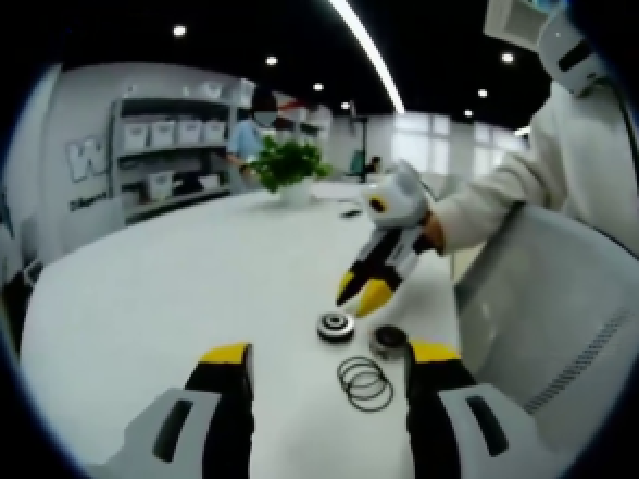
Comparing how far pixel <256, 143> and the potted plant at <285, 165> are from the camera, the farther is pixel <256, 143>.
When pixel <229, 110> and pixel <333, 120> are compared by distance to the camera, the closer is pixel <229, 110>.
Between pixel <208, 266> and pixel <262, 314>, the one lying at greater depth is pixel <208, 266>.
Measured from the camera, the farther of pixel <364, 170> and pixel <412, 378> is pixel <364, 170>.
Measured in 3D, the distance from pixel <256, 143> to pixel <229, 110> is 124 centimeters.
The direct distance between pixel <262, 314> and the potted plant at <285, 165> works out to 69 centimeters.
